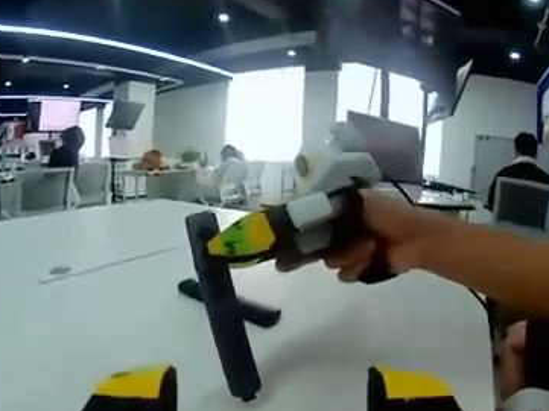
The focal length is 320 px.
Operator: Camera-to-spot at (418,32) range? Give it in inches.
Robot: About 35.7 inches.
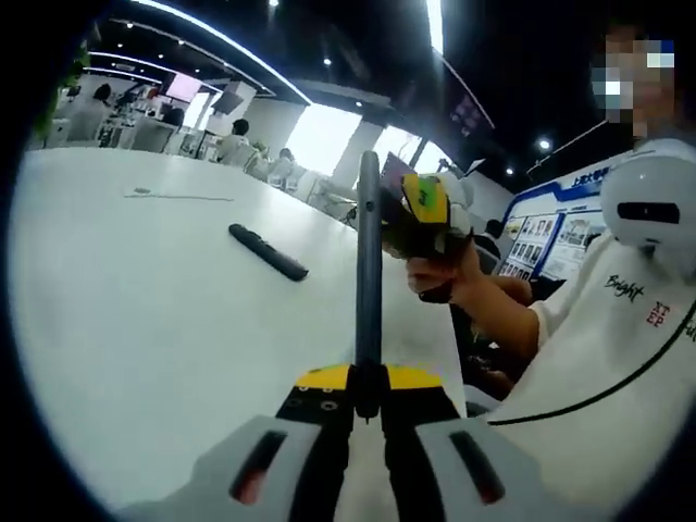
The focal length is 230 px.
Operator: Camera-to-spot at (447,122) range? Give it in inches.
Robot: About 32.8 inches.
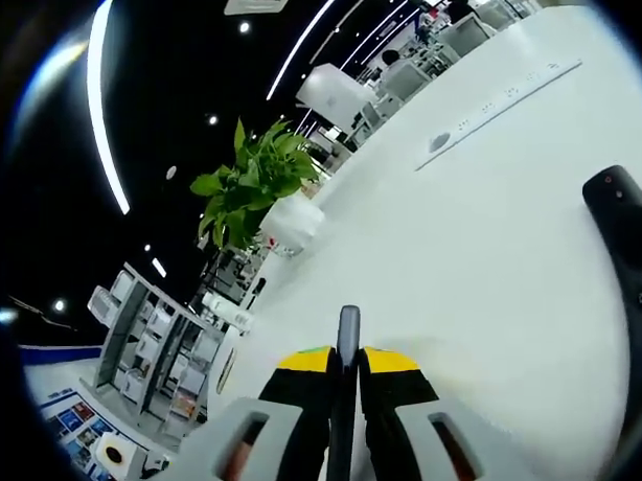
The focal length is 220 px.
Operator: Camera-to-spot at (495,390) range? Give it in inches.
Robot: About 2.1 inches.
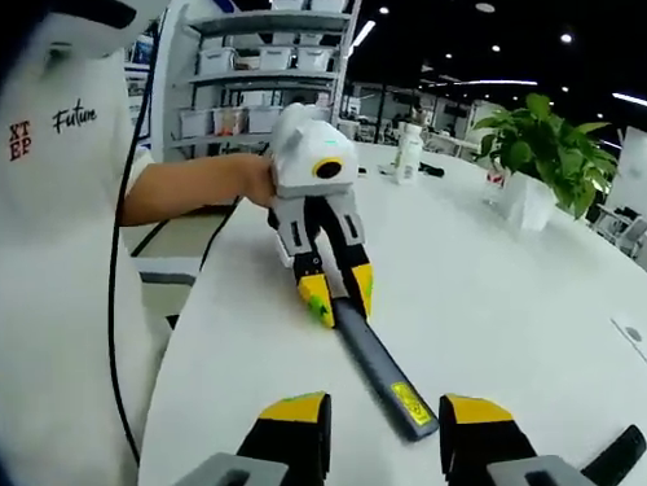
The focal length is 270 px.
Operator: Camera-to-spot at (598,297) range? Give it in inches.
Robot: About 11.1 inches.
